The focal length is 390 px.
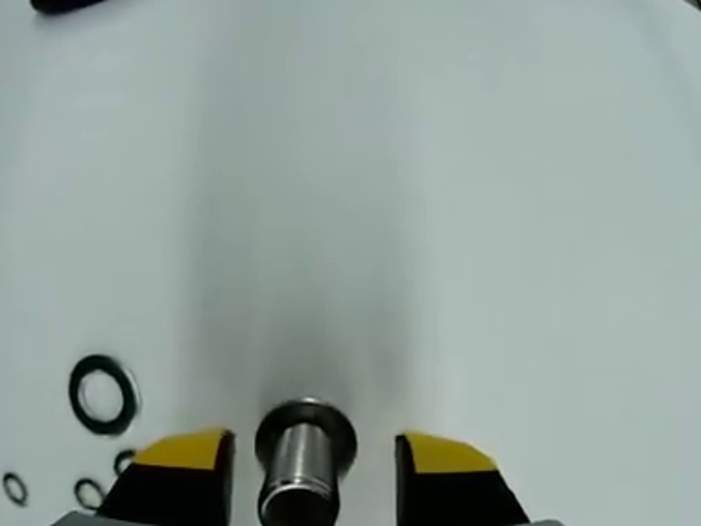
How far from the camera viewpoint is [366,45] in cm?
16.6

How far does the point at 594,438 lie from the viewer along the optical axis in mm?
146

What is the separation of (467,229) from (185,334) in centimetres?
11.9

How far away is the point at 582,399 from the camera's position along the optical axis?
149 millimetres

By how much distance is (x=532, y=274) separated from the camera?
15.5 cm

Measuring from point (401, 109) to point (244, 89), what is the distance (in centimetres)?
7.0

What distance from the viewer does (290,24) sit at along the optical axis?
6.50 inches

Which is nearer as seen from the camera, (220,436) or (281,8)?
(220,436)

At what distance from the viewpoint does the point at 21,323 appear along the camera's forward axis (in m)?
0.130

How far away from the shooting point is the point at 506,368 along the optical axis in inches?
5.81

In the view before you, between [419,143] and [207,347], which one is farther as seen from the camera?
[419,143]

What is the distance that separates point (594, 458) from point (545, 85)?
186mm

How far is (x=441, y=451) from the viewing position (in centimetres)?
9.3

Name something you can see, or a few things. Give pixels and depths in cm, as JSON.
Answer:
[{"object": "large bolt", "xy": [303, 466], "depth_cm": 8.5}]

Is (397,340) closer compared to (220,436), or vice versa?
(220,436)

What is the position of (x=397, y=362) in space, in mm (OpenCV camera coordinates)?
(18, 37, 144)

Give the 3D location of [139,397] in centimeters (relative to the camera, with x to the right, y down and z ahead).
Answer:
(-8.2, 5.4, 13.2)

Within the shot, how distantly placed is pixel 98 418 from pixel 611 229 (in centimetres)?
25.0
